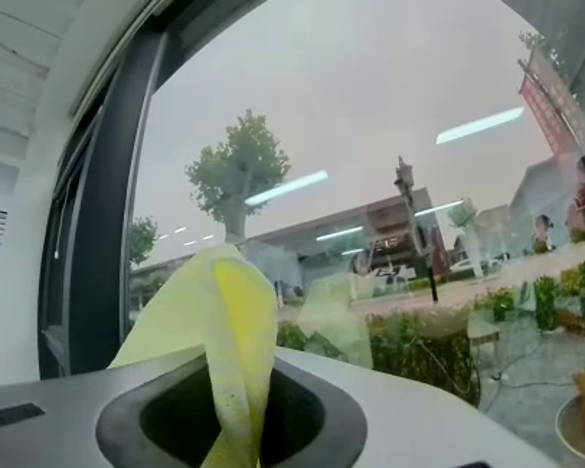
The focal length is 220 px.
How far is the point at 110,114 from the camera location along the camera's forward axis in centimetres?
46.2

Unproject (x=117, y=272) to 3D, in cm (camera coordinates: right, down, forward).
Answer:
(-41.3, 9.6, 40.9)

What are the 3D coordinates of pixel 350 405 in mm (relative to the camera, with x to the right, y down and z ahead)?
(27, 71, 78)

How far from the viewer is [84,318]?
0.32 meters

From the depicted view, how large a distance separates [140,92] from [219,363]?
893mm

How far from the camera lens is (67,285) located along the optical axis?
1.015 feet

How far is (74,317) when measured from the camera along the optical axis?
11.76 inches

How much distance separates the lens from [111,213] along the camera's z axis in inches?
16.75

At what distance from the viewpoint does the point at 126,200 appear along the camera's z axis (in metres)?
0.47

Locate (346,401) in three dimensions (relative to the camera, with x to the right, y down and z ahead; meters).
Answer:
(0.026, 0.070, 0.080)

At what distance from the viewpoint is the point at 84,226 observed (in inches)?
14.19

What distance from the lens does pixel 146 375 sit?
0.07 m

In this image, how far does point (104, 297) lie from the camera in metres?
0.37
